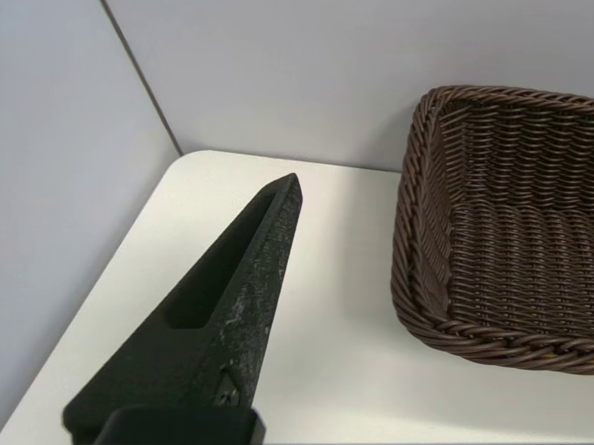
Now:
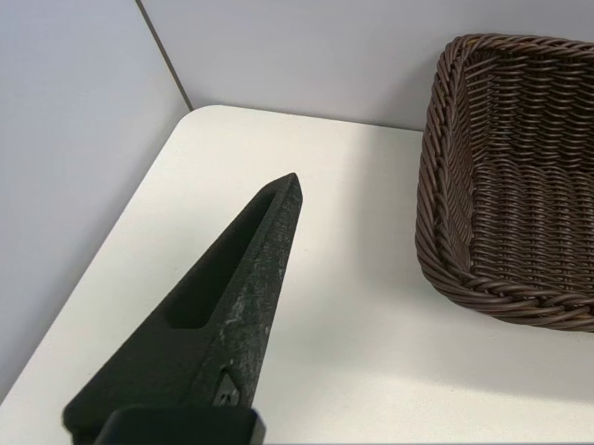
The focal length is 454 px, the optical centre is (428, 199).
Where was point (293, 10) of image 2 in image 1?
[278, 64]
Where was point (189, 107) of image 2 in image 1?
[179, 152]
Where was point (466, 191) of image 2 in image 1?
[443, 232]
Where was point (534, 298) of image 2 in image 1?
[502, 339]
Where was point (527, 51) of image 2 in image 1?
[497, 101]
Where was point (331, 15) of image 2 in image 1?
[314, 69]
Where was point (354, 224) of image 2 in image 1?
[337, 265]
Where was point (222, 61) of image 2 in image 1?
[211, 110]
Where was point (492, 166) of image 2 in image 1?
[469, 206]
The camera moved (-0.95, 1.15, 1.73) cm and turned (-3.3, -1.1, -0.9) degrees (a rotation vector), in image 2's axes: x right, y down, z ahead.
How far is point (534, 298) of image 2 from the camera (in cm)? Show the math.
Match in image 1: (502, 339)
Lens distortion: small
With the camera's turn undone = (502, 339) rotated by (3.3, 1.1, 0.9) degrees = (508, 312)
Shift in x = 508 − 534 = -26 px
Pixels from centre = 508 − 428 = 80 px
Depth = (focal length × move right − pixels from centre × move ahead) / shift = (454 × (-0.95) − 80 × 1.73) / (-26) = (-431.3 − 138.4) / (-26) = -569.7 / (-26) = 21.9 cm
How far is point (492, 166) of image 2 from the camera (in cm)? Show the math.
Match in image 1: (469, 206)
Lens distortion: small
With the camera's turn undone = (469, 206) rotated by (3.3, 1.1, 0.9) degrees = (478, 181)
Shift in y = 181 − 166 = 15 px
Pixels from centre = 181 − 199 = -18 px
Depth = (focal length × move down − pixels from centre × move ahead) / shift = (454 × 1.15 − (-18) × 1.73) / 15 = (522.1 − (-31.14)) / 15 = 553.24 / 15 = 36.9 cm
